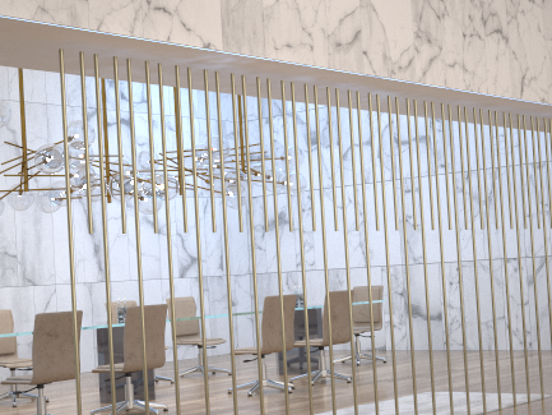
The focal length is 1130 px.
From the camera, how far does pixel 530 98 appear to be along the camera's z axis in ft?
30.7

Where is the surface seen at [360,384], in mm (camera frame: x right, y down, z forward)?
(882, 1862, 11853)

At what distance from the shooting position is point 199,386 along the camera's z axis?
12.7 m

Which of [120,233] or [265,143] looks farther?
[265,143]

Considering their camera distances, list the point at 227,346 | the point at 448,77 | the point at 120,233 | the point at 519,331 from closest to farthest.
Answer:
the point at 448,77, the point at 519,331, the point at 120,233, the point at 227,346

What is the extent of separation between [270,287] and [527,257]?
4.58 m

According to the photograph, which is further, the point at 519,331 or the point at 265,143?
the point at 265,143

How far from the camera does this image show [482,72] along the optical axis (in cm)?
880

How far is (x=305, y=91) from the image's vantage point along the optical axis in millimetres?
7560

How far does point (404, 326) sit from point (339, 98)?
27.6ft

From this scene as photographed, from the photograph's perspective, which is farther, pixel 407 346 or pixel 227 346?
pixel 227 346

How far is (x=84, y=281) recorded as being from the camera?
625 inches

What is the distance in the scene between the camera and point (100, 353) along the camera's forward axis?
11.5 m

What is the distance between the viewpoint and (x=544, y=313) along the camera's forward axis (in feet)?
49.5

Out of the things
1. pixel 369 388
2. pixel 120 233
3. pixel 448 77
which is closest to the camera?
pixel 448 77

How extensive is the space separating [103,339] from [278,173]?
2.80m

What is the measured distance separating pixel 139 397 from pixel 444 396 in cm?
315

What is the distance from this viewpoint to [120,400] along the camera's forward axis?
1141 centimetres

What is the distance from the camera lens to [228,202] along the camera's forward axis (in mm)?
12653

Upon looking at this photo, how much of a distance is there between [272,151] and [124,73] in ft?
3.46

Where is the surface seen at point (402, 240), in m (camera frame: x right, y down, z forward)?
(1.84, 0.49, 16.56)

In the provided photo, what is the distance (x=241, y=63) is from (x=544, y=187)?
8986 millimetres

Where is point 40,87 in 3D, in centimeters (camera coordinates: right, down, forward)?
(-325, -165, 1556)
